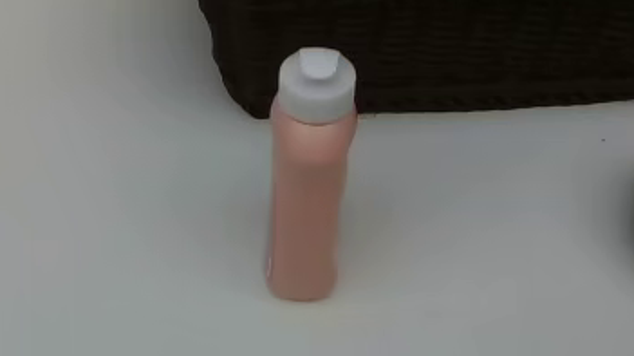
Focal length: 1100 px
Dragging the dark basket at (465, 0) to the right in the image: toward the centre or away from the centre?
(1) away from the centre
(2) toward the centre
(1)
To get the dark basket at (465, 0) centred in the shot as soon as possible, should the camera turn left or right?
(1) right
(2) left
(1)
